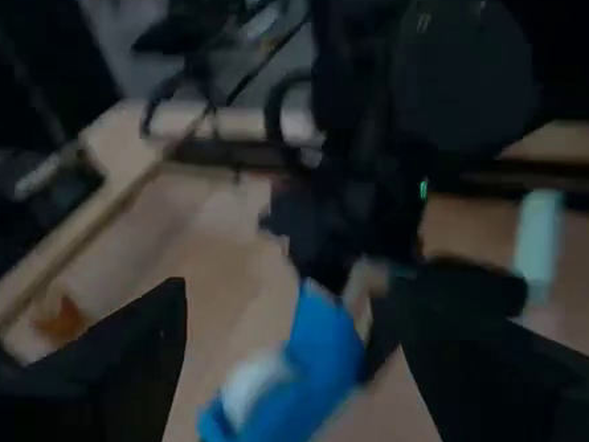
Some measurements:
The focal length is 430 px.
What distance is the spot at <538, 220> from the camera at? Tell me briefly. The distance between the lens and the spot at <538, 220> is 0.49 m.
Need depth of the spot at <436, 32> from the camera. Tell me briefly. Looking through the camera, the spot at <436, 32> is about 0.20 m away.
Could you estimate how far the spot at <363, 213> is from the camera? Tell me briefly. The depth of the spot at <363, 213> is 0.25 m.
How far apart, point to point, are the spot at <260, 72> and the spot at <133, 267>? Tell me briefly. The spot at <133, 267> lies at a distance from the spot at <260, 72> of about 2.40 m.
